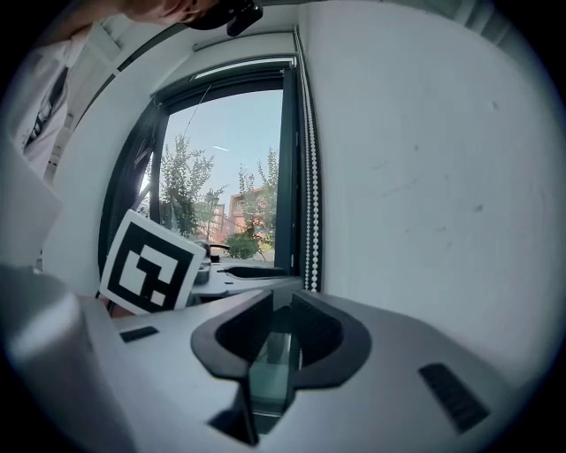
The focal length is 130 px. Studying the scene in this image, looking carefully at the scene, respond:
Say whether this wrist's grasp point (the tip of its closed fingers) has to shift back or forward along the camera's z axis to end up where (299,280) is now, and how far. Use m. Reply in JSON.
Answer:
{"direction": "forward", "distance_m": 0.050}

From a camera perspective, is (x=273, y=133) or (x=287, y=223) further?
(x=273, y=133)

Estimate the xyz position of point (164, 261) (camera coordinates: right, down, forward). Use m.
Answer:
(-0.078, 0.025, 0.069)

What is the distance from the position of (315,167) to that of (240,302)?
22.9 centimetres

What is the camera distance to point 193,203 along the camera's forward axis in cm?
50.9

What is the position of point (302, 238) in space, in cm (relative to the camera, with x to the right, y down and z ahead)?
(3.4, 2.5, 22.3)

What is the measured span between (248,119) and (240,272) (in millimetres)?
596

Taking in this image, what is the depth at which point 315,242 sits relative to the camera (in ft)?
0.68

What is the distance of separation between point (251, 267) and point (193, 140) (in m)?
0.66

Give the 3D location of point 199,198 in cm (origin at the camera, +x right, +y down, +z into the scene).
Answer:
(-35.1, -10.5, 50.6)

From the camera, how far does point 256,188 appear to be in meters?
0.49

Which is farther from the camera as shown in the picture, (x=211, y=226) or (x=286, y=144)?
(x=211, y=226)

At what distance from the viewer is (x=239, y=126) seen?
18.60 inches

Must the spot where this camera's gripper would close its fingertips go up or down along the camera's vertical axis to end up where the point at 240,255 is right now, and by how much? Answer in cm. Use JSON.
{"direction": "down", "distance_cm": 7.3}

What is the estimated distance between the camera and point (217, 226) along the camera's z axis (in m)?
0.51

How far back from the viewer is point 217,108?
0.47 meters

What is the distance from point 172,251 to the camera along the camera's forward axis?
0.237 feet

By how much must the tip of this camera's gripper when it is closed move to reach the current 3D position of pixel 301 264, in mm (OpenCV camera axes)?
(39, 17, 113)

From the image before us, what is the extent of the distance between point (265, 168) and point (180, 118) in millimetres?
579

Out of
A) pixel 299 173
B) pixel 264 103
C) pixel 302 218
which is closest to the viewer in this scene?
pixel 302 218

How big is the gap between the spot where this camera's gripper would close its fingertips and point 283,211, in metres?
0.17

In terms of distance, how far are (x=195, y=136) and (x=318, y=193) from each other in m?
0.64

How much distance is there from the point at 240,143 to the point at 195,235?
43.3 centimetres

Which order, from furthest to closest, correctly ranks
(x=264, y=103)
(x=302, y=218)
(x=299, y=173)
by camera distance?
(x=264, y=103)
(x=299, y=173)
(x=302, y=218)

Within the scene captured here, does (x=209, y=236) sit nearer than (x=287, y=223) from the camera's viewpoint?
No

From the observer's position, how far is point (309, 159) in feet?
0.76

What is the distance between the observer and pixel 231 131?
47.6 centimetres
